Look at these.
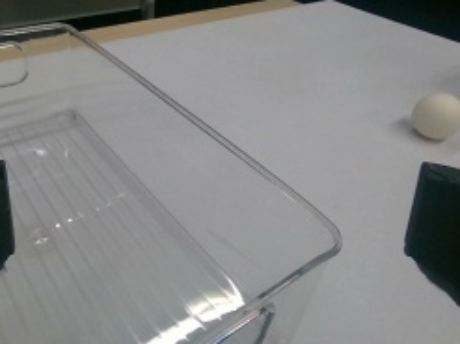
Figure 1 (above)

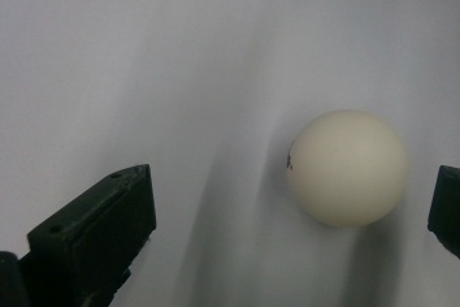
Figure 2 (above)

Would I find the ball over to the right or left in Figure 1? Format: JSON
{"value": "right"}
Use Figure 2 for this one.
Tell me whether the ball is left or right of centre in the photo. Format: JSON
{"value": "right"}
